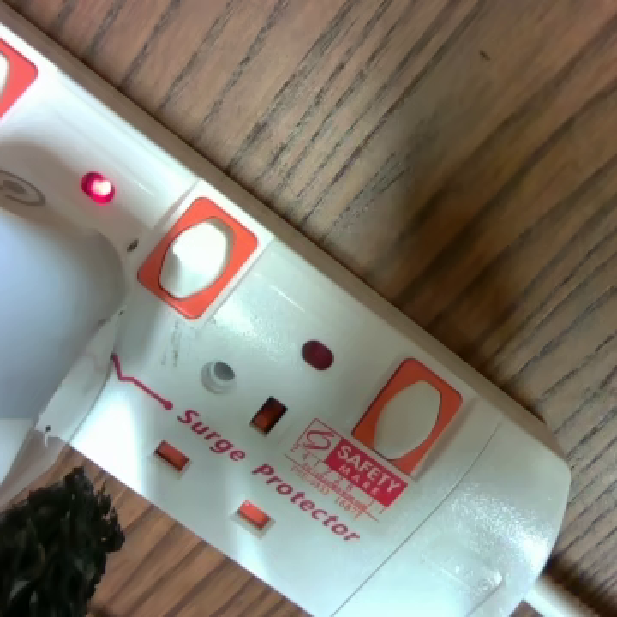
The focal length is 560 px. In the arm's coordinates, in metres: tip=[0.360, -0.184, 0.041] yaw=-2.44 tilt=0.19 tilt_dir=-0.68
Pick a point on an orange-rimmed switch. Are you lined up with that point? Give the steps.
Orange-rimmed switch: pixel (415, 405)
Going straight down, the gripper lands at: (386, 444)
Offset right in the picture ≈ 0.006 m
Offset up in the picture ≈ 0.008 m
Picture right, in the arm's axes = (cos(yaw), sin(yaw)) = (cos(-2.44), sin(-2.44)) = (-0.764, -0.645)
Picture up, in the arm's axes = (-sin(yaw), cos(yaw)) = (0.645, -0.764)
Move = offset right × picture right + offset up × picture up = 0.006 × (-0.764, -0.645) + 0.008 × (0.645, -0.764) = (0.001, -0.010) m
Goal = tip + move = (0.360, -0.184) + (0.001, -0.010) = (0.361, -0.194) m
Distance to move = √(0.001² + (-0.010)²) = 0.010 m
Lined up (within 0.02 m)? 0.010 < 0.02, so yes
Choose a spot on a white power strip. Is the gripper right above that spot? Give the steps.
White power strip: pixel (290, 419)
Going straight down, the gripper lands at: (386, 444)
Offset right in the picture ≈ -0.021 m
Offset up in the picture ≈ 0.005 m
Picture right, in the arm's axes = (cos(yaw), sin(yaw)) = (cos(-2.44), sin(-2.44)) = (-0.764, -0.645)
Picture up, in the arm's axes = (-sin(yaw), cos(yaw)) = (0.645, -0.764)
Move = offset right × picture right + offset up × picture up = -0.021 × (-0.764, -0.645) + 0.005 × (0.645, -0.764) = (0.019, 0.010) m
Goal = tip + move = (0.360, -0.184) + (0.019, 0.010) = (0.379, -0.174) m
Distance to move = √(0.019² + 0.010²) = 0.021 m
Lined up (within 0.02 m)? 0.021 ≥ 0.02, so no
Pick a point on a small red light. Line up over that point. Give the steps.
Small red light: pixel (100, 189)
Going straight down, the gripper lands at: (386, 444)
Offset right in the picture ≈ -0.058 m
Offset up in the picture ≈ 0.053 m
Picture right, in the arm's axes = (cos(yaw), sin(yaw)) = (cos(-2.44), sin(-2.44)) = (-0.764, -0.645)
Picture up, in the arm's axes = (-sin(yaw), cos(yaw)) = (0.645, -0.764)
Move = offset right × picture right + offset up × picture up = -0.058 × (-0.764, -0.645) + 0.053 × (0.645, -0.764) = (0.078, -0.003) m
Goal = tip + move = (0.360, -0.184) + (0.078, -0.003) = (0.438, -0.187) m
Distance to move = √(0.078² + (-0.003)²) = 0.078 m
Lined up to begin with (within 0.02 m)? 0.078 ≥ 0.02, so no
